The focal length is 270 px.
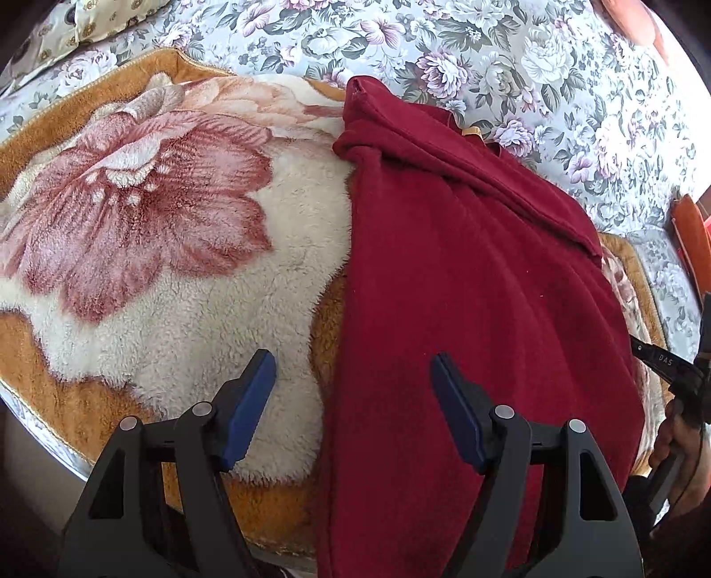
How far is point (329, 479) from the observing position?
0.312ft

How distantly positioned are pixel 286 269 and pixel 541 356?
0.17 meters

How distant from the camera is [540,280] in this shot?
0.18 metres

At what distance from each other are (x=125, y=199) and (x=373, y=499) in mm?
225

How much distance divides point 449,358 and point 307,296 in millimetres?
77

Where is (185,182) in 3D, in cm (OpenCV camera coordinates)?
(-11.4, -7.5, 15.2)

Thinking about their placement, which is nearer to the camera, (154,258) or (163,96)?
(154,258)

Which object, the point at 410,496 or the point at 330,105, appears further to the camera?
the point at 330,105

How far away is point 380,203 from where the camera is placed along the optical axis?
7.00 inches

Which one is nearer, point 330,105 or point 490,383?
point 490,383

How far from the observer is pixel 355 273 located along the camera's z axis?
14.6cm

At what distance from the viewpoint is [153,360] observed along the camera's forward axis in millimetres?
98

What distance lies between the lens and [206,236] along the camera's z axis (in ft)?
0.45

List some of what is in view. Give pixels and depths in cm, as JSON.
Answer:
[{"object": "plush rose-patterned blanket", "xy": [156, 231], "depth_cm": 12.8}, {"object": "dark red fleece garment", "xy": [467, 311], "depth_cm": 15.0}]

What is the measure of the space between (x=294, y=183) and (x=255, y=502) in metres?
0.19

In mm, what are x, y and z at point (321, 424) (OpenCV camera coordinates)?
(-14, 60, 113)

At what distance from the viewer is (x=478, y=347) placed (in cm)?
14.1

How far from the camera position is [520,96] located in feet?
0.94
